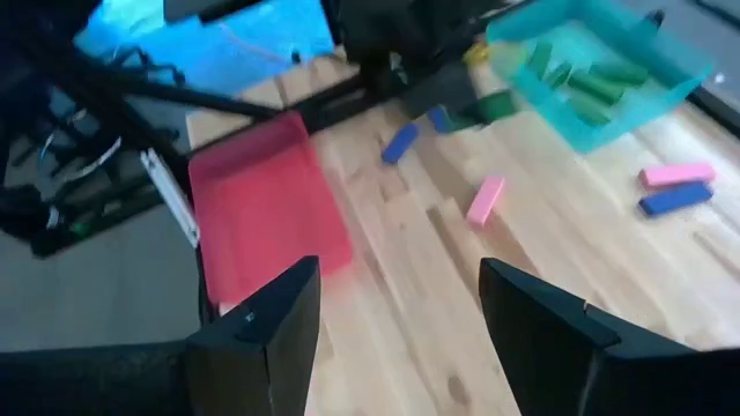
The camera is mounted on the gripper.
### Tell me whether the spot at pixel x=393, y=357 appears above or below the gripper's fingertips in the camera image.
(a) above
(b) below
b

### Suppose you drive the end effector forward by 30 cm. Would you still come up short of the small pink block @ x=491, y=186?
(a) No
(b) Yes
b

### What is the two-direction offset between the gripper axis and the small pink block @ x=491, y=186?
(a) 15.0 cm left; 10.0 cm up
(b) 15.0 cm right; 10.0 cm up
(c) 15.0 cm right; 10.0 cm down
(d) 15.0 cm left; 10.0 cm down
c

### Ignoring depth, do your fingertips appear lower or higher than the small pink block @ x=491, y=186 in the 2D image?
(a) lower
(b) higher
a

